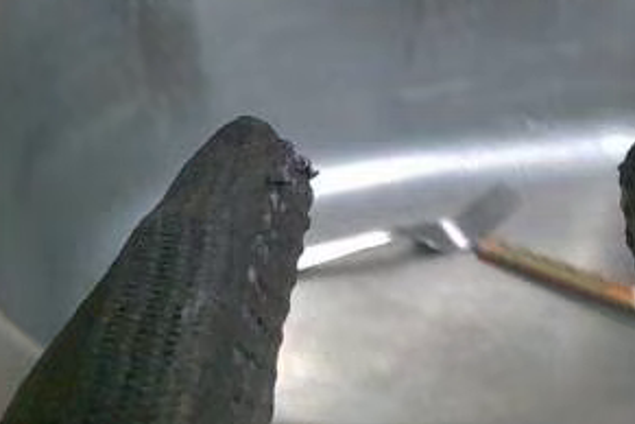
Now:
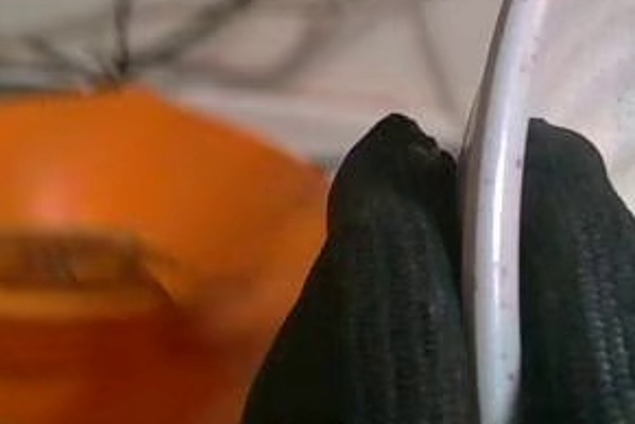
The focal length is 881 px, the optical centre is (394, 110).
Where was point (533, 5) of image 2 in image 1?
moved
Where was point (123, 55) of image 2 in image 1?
out of view
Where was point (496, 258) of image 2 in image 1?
moved
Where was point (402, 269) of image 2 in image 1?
on the gripper
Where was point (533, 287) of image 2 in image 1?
on the gripper
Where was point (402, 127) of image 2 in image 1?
on the gripper
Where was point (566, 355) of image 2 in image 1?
on the gripper
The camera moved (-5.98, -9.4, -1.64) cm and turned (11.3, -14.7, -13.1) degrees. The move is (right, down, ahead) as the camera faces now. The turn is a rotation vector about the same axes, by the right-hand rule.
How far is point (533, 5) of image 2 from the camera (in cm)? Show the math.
Match in image 1: it moved, so can't triangulate
Depth ≈ 7.8 cm
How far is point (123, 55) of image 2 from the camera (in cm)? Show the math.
Match in image 1: out of view, so can't triangulate
Depth ≈ 53.6 cm
